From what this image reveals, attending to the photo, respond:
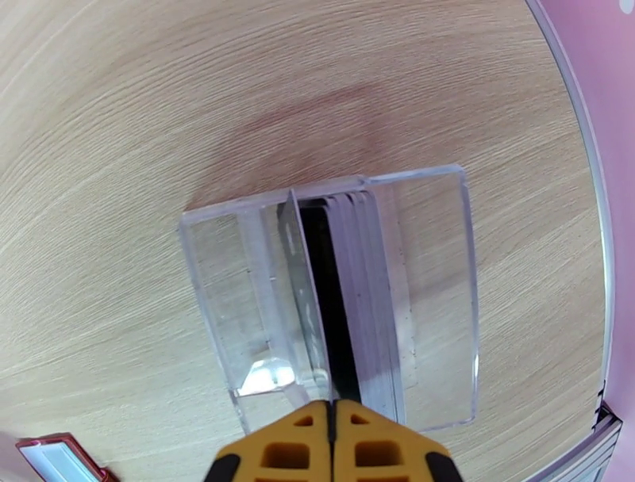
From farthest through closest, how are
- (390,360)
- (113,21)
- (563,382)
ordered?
(563,382) > (113,21) > (390,360)

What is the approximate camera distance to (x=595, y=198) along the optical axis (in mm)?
171

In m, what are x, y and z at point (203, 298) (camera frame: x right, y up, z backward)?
(-0.065, -0.026, -0.164)

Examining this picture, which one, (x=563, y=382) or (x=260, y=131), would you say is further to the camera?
(x=563, y=382)

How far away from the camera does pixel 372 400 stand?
10.5 centimetres

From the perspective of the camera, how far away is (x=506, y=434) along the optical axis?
0.197 meters

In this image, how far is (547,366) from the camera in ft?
0.619

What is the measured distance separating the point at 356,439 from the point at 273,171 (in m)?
0.125

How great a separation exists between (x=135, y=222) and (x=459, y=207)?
0.172 metres

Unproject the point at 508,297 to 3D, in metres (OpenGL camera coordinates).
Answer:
(0.107, -0.029, -0.176)

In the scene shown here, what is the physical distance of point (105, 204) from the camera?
0.152 metres

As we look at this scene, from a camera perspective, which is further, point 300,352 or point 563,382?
point 563,382

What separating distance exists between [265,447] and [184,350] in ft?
0.406

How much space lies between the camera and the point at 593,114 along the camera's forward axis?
0.529 ft

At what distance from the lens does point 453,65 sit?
15.2cm

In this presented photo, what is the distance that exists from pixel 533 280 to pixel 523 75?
12.7 cm

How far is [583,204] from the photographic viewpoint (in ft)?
0.560

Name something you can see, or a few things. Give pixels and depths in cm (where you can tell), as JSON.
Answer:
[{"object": "clear case", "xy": [444, 302]}, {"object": "dark card", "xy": [338, 318], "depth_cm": 10.7}, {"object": "credit cards", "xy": [356, 302], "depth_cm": 10.2}]
